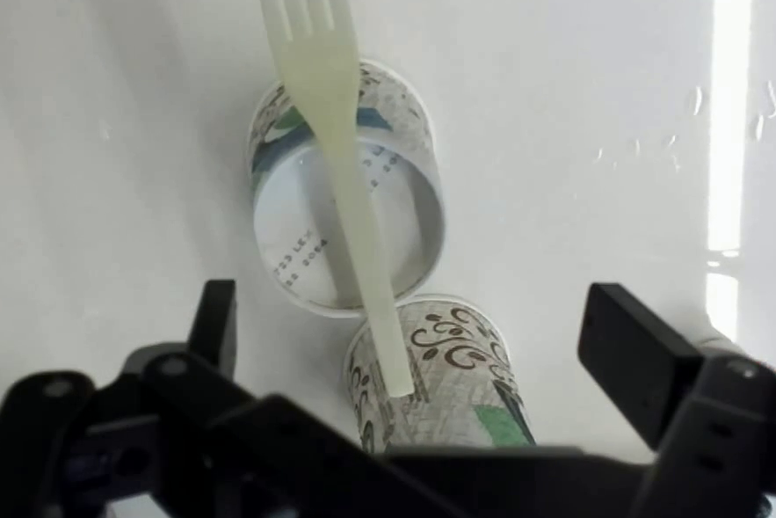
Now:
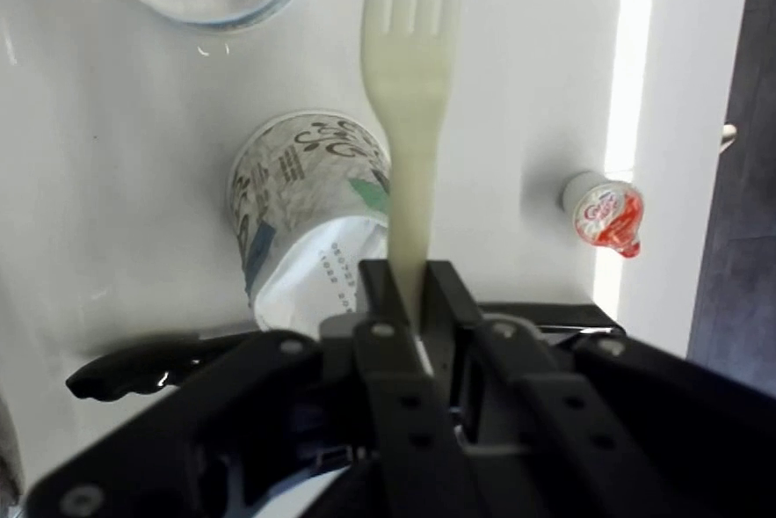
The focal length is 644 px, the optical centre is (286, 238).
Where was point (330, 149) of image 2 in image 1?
[450, 358]
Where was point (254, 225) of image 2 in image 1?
[380, 440]
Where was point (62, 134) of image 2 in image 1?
hidden
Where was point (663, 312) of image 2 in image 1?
out of view
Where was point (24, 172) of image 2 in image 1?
hidden
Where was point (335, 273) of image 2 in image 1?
hidden
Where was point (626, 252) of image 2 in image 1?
hidden
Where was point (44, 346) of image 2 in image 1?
hidden
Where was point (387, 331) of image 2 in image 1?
on the gripper
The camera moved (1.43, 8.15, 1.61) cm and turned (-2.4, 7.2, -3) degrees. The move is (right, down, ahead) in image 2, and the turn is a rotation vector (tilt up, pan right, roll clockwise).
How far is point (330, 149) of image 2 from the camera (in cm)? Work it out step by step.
In image 1: (450, 358)
Lens distortion: small
Corrected for the turn = (450, 358) rotated by (2.4, -7.2, 3) degrees = (360, 334)
Parallax in y = 334 - 149 = 185 px
Pixels from centre = 334 - 238 = 96 px
Depth = (focal length * move down - pixels from centre * move ahead) / parallax = (644 * 8.15 - 96 * 1.61) / 185 = (5248.6 - 154.56) / 185 = 5094.04 / 185 = 27.5 cm
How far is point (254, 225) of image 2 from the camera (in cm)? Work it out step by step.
In image 1: (380, 440)
Lens distortion: small
Corrected for the turn = (380, 440) rotated by (2.4, -7.2, 3) degrees = (288, 411)
Parallax in y = 411 - 225 = 186 px
Pixels from centre = 411 - 238 = 173 px
Depth = (focal length * move down - pixels from centre * move ahead) / parallax = (644 * 8.15 - 173 * 1.61) / 186 = (5248.6 - 278.53) / 186 = 4970.07 / 186 = 26.7 cm
